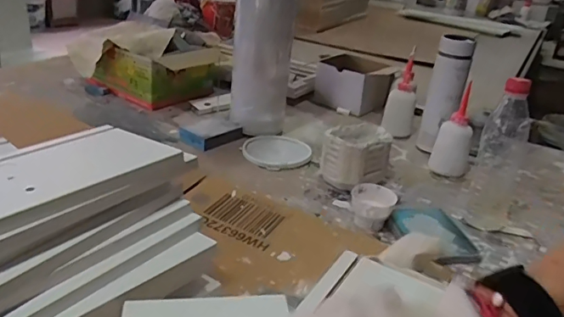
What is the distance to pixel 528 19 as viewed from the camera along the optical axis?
2.570 m

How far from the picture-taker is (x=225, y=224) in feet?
2.144

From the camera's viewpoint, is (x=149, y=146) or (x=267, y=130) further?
(x=267, y=130)

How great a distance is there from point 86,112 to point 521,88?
0.766m

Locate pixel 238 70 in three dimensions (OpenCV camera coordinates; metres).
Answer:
(-0.082, -0.165, 0.914)

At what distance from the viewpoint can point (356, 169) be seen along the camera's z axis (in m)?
0.763

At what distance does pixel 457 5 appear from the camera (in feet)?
8.044

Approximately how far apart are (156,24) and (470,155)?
734 mm

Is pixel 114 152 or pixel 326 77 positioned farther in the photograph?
pixel 326 77

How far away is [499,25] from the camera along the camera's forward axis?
92.51 inches

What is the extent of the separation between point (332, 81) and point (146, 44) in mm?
425

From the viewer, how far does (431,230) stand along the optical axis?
0.682 m

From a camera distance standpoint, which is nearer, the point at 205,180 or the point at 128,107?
the point at 205,180

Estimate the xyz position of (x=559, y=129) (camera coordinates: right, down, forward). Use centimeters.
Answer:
(138.3, -14.6, 242.7)

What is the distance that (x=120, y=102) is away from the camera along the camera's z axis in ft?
3.302

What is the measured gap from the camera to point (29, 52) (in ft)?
7.667

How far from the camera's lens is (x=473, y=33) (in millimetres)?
2299

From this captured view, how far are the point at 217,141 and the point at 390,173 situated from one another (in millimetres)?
311

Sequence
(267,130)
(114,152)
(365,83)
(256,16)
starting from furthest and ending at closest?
(365,83), (267,130), (256,16), (114,152)

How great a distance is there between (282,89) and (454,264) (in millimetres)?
458

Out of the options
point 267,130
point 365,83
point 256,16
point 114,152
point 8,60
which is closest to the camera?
point 114,152

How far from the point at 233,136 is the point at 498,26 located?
6.344 ft

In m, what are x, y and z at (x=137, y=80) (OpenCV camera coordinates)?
(-0.294, -0.158, 0.990)
